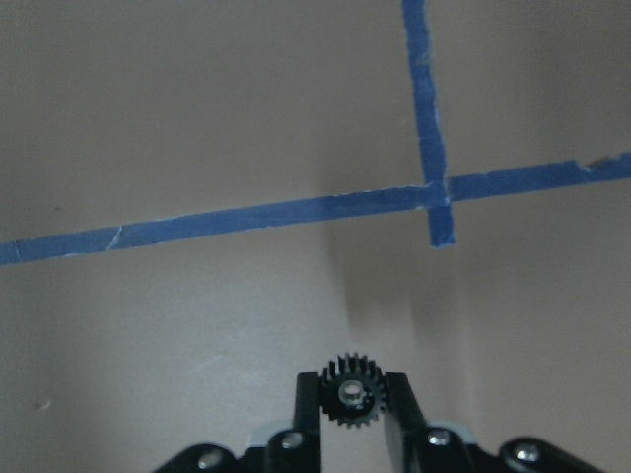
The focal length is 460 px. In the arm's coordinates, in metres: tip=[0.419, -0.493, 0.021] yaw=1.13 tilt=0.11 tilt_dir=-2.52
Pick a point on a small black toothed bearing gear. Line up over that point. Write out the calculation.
Small black toothed bearing gear: at (353, 394)
Going straight down, the gripper lands at: (351, 401)
Offset right in the image: about 0.001 m
Offset up in the image: about 0.006 m
Image right, in the arm's axes = (cos(yaw), sin(yaw)) = (cos(1.13), sin(1.13)) = (0.427, 0.904)
Image up, in the arm's axes = (-sin(yaw), cos(yaw)) = (-0.904, 0.427)
Move = offset right * image right + offset up * image up = 0.001 * (0.427, 0.904) + 0.006 * (-0.904, 0.427) = (-0.005, 0.003) m
Target = tip + move = (0.419, -0.493) + (-0.005, 0.003) = (0.414, -0.490) m
Length of the move = sqrt((-0.005)^2 + 0.003^2) = 0.006 m
Already lined up (within 0.02 m)? 0.006 < 0.02, so yes
